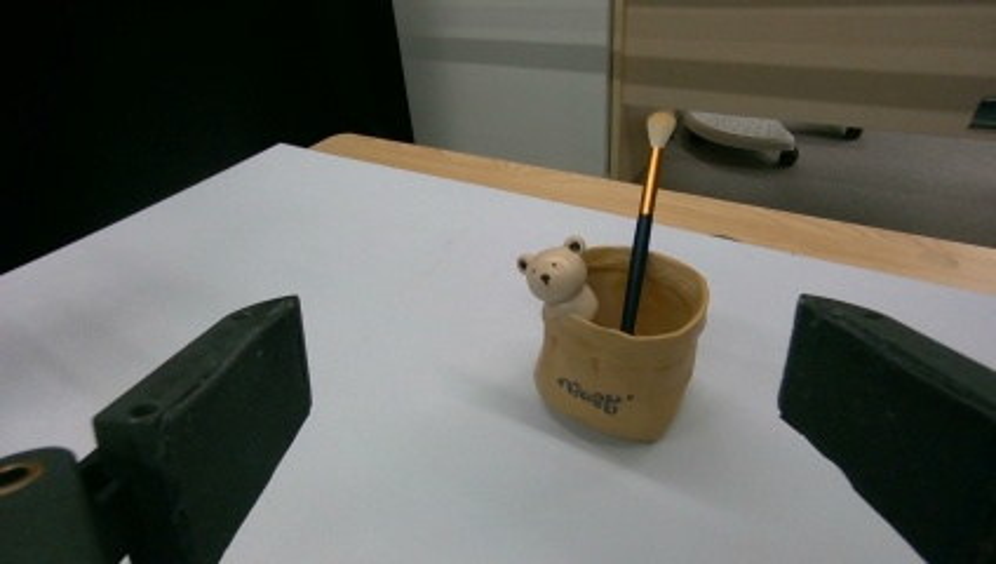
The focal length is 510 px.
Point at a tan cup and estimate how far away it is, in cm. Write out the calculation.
Pixel: (609, 374)
Endpoints: (554, 317), (692, 363)
Size in pixels = sqrt((692 - 554)^2 + (363 - 317)^2) = 145 px
True size ≈ 6.7 cm
Depth = focal length * true size / size in pixels = 510 * 6.7 / 145 = 23.6 cm
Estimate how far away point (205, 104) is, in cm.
115.1
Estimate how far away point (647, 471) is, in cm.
25.1
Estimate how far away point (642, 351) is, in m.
0.22
